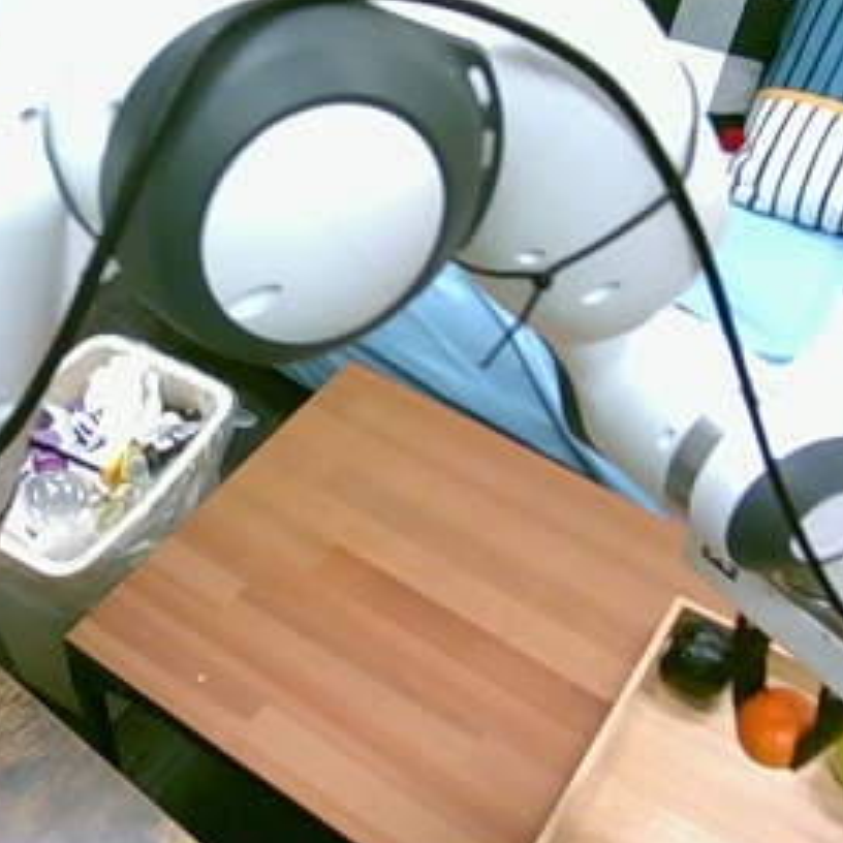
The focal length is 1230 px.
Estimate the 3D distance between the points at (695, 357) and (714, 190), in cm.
21.1
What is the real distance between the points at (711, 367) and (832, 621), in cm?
20.3
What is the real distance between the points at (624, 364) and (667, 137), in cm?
23.6
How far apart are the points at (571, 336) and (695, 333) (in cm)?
20.8
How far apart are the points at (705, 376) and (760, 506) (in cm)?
7.7
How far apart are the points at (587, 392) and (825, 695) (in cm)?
26.5
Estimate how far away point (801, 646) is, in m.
0.759
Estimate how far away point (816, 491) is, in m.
0.591
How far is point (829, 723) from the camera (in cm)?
76.7
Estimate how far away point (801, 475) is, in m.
0.591
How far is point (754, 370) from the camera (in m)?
0.635
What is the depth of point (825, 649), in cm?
74.0
